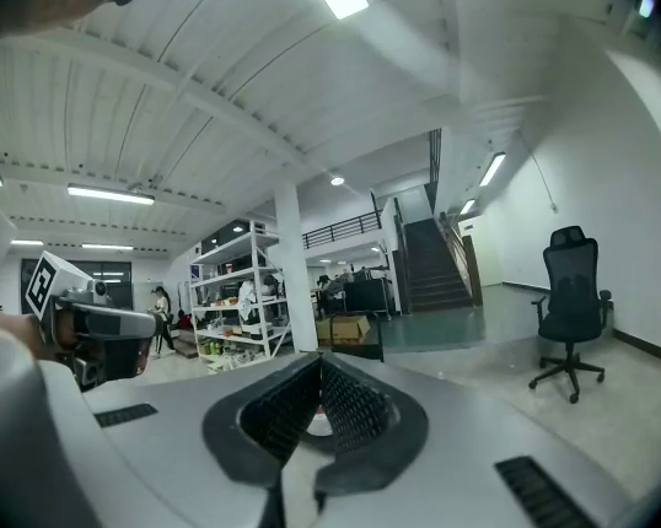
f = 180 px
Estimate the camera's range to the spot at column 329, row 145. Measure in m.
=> 2.13 m
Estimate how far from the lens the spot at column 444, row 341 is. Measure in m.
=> 1.81 m
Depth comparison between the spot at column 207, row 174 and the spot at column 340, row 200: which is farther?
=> The spot at column 340, row 200
